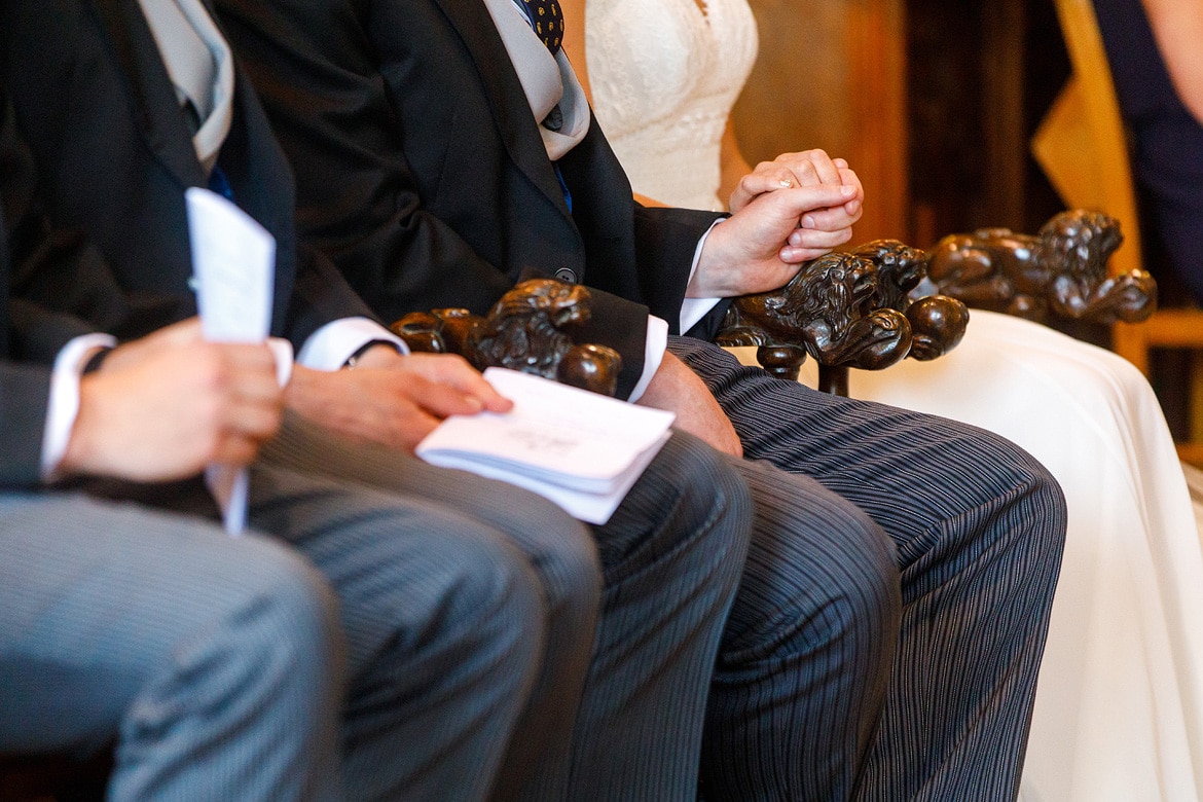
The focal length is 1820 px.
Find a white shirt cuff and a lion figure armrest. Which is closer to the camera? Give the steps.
White shirt cuff: pixel (66, 397), depth ~ 102.9 cm
Lion figure armrest: pixel (848, 317), depth ~ 162.5 cm
Comparison: 102.9 < 162.5
Closer: white shirt cuff
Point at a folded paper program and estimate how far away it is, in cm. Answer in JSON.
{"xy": [554, 442], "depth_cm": 119.0}
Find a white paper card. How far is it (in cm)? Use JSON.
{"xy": [230, 304], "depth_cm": 103.4}
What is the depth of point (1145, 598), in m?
1.60
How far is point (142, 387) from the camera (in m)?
1.02
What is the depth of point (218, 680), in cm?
97.4
